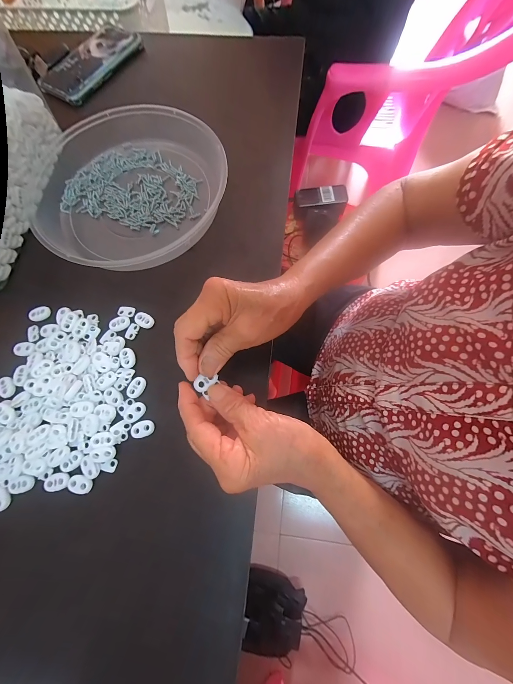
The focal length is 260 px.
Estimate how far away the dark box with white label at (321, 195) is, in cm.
64.8
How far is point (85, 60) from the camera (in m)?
0.402
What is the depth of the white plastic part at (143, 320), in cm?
29.0
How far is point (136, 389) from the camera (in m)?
0.267
